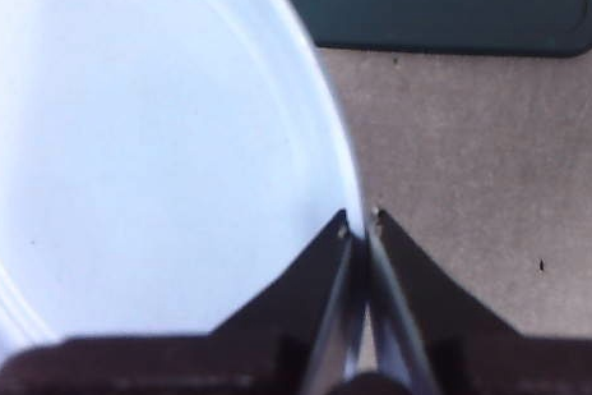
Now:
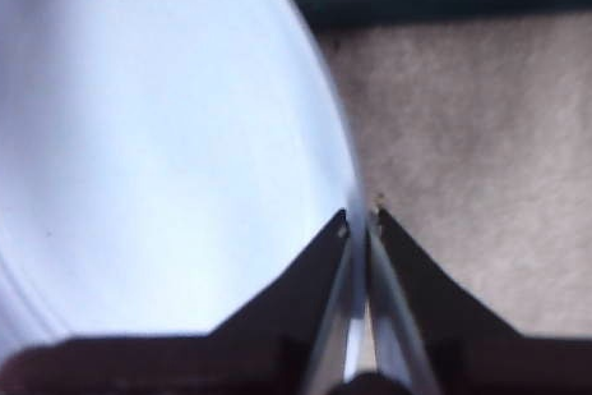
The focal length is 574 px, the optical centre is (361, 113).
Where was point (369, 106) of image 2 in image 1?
[409, 93]
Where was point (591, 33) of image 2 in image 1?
[539, 67]
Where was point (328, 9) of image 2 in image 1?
[395, 38]
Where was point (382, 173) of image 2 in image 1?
[410, 130]
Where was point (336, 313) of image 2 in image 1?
on the gripper
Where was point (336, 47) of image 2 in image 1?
[395, 60]
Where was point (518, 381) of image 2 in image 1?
on the gripper
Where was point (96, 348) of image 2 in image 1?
on the gripper
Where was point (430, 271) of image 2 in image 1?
on the gripper
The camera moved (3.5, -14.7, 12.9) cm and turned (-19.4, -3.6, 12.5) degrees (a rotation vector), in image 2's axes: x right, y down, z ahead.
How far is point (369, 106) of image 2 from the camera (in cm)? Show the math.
In image 1: (409, 93)
Lens distortion: small
Without the rotation = (409, 93) rotated by (19.4, 3.6, -12.5) degrees = (422, -127)
Disparity in y = -127 - 106 = -233 px
Pixels from centre = -127 - 113 = -240 px
Depth = (focal length × move down - pixels from centre × move ahead) / disparity = (574 × (-14.7) - (-240) × 12.9) / (-233) = (-8437.8 - (-3096)) / (-233) = -5341.8 / (-233) = 22.9 cm
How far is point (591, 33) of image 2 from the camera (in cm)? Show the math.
In image 1: (539, 67)
Lens distortion: small
Without the rotation = (539, 67) rotated by (19.4, 3.6, -12.5) degrees = (561, -193)
Disparity in y = -193 - 33 = -226 px
Pixels from centre = -193 - 113 = -306 px
Depth = (focal length × move down - pixels from centre × move ahead) / disparity = (574 × (-14.7) - (-306) × 12.9) / (-226) = (-8437.8 - (-3947.4)) / (-226) = -4490.4 / (-226) = 19.9 cm
